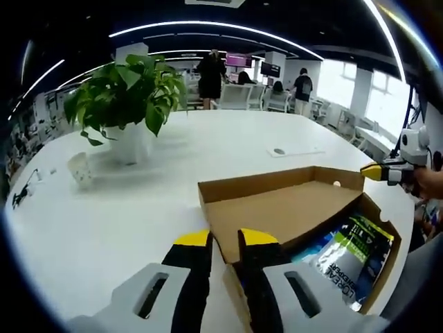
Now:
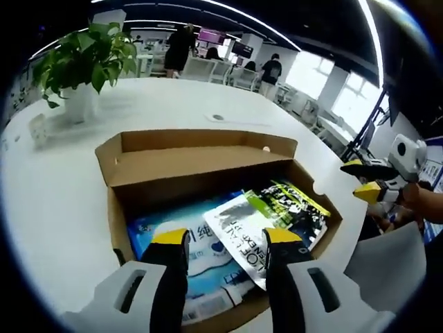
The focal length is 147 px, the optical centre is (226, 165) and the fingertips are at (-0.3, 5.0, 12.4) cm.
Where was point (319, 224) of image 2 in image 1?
[387, 249]
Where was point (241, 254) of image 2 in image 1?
[338, 288]
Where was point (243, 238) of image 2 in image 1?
[339, 276]
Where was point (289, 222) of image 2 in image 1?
[367, 253]
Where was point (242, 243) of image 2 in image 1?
[339, 280]
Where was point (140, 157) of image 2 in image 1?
[223, 208]
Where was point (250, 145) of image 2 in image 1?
[319, 180]
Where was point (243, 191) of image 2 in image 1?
[332, 234]
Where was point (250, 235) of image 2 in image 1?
[344, 272]
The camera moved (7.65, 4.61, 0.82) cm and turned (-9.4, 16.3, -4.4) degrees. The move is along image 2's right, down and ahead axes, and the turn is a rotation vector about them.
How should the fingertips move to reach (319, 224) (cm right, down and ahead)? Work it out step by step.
Match in image 1: (387, 249)
Lens distortion: too large to triangulate
Estimated depth: about 17.4 cm
Right of the camera: about 13.9 cm
Down from the camera: about 8.8 cm
Offset = (right, down, depth) - fingertips = (13.9, 8.8, 17.4) - (-0.3, 5.0, 12.4) = (14.2, 3.8, 5.0) cm
Between the fingers? no
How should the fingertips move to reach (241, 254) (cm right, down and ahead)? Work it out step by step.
Match in image 1: (338, 288)
Lens distortion: too large to triangulate
Estimated depth: about 13.3 cm
Right of the camera: about 1.5 cm
Down from the camera: about 9.4 cm
Offset = (right, down, depth) - fingertips = (1.5, 9.4, 13.3) - (-0.3, 5.0, 12.4) = (1.8, 4.4, 0.9) cm
Between the fingers? no
